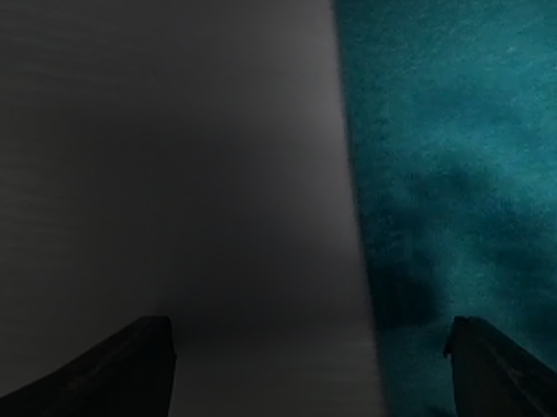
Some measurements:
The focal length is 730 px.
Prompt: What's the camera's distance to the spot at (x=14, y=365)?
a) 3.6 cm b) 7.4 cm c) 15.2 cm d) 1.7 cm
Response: c)

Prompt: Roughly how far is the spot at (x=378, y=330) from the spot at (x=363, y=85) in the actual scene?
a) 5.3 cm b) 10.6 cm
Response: a)

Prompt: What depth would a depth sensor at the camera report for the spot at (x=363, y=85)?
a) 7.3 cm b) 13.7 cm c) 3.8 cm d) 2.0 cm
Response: b)

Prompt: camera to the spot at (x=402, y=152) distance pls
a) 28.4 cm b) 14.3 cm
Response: b)

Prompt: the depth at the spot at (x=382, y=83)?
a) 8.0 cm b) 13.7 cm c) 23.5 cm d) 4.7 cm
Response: b)

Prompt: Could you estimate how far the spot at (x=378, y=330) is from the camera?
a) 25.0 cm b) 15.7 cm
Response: b)

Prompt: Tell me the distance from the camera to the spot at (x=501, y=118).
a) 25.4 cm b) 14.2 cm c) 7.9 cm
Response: b)

